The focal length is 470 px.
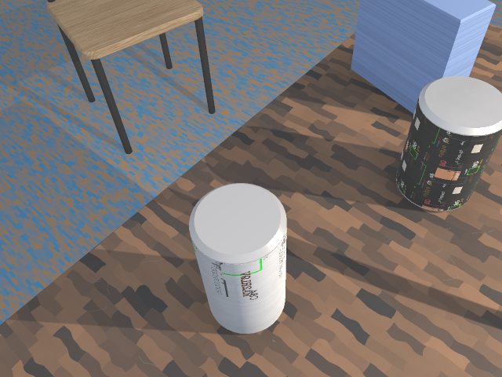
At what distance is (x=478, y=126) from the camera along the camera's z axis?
37.0 centimetres

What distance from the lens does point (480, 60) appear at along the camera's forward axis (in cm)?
59.9

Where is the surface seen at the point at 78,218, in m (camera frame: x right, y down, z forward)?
(-0.599, 0.105, 1.618)

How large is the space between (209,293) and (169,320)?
6.6 centimetres

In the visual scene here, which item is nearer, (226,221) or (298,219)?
(226,221)

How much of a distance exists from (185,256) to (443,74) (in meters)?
0.317

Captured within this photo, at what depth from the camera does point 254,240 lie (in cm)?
29.8

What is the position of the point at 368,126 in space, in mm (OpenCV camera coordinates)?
(134, -71, 533)

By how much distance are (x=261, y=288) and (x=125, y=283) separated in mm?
154

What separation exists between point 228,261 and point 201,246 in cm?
2.1

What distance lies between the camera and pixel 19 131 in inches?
75.42

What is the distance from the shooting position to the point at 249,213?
31.2cm

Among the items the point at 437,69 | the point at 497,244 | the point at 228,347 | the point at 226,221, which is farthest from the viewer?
the point at 437,69

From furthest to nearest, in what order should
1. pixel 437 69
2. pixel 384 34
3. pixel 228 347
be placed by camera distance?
pixel 384 34
pixel 437 69
pixel 228 347

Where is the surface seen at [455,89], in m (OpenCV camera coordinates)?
(0.175, -0.085, 0.399)

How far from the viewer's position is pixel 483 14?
44.4cm

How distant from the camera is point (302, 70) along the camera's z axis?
2080 millimetres

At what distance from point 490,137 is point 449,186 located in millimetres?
61

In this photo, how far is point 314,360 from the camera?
1.211 ft

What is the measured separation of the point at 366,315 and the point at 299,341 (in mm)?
62

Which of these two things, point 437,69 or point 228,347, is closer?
point 228,347

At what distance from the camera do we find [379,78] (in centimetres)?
56.0
